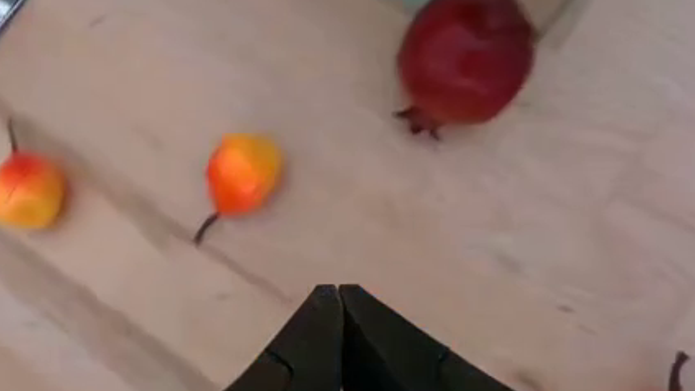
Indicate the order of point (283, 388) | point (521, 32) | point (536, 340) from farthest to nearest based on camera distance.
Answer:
point (536, 340) > point (521, 32) > point (283, 388)

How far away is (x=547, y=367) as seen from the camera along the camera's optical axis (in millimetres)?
215

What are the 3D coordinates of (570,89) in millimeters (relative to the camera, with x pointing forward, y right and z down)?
(223, 87, -42)

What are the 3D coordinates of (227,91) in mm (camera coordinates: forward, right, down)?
(228, -53, -45)

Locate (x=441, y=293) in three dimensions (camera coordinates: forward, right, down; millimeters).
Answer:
(219, 37, 40)

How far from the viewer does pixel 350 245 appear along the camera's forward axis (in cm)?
22.1

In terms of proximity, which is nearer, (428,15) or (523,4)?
(428,15)

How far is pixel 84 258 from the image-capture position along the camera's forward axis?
0.22m

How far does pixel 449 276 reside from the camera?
0.22m

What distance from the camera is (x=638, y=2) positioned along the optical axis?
0.22m

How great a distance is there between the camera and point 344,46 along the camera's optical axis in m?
0.23

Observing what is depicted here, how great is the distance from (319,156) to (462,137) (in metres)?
0.06

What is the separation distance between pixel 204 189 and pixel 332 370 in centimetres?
17.0

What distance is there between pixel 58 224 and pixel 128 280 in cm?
4.3

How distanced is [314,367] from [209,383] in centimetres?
17.1

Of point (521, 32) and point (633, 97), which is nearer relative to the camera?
point (521, 32)

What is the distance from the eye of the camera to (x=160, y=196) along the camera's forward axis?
0.23 meters

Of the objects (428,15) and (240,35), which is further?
(240,35)

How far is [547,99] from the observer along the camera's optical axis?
0.732 ft

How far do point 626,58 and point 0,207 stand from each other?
26.0 centimetres

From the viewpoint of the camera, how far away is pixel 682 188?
219 millimetres

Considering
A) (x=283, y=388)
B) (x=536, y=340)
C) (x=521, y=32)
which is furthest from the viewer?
(x=536, y=340)
